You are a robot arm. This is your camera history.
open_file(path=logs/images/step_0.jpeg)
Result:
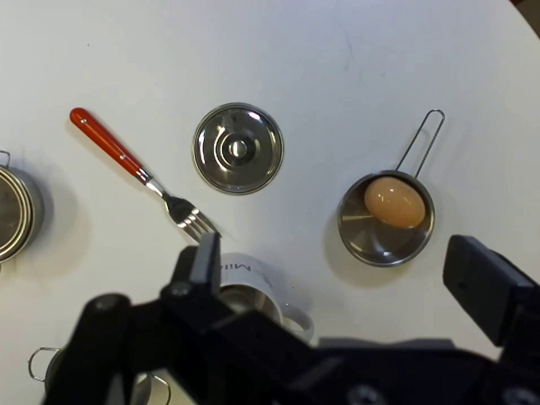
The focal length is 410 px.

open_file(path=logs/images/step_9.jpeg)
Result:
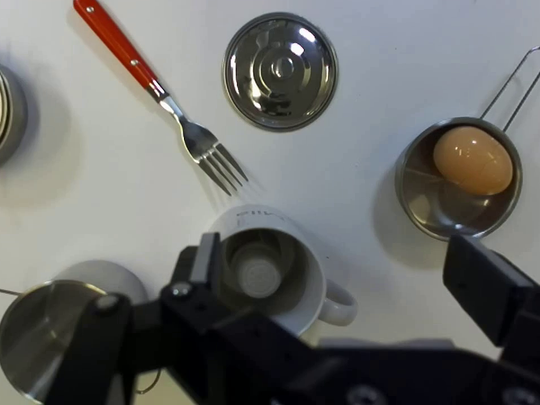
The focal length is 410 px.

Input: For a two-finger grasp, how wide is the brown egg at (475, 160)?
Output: 61 millimetres
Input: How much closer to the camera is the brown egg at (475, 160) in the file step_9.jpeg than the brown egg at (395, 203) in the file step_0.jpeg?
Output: 89 millimetres
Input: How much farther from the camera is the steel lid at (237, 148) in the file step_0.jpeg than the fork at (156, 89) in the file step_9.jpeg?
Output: 92 millimetres
